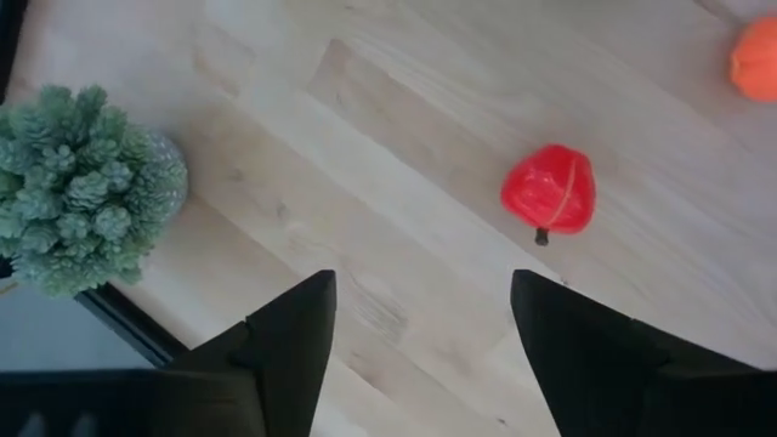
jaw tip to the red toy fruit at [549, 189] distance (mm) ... 159
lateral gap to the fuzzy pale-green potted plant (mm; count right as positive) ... -213
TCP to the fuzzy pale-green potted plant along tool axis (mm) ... 162
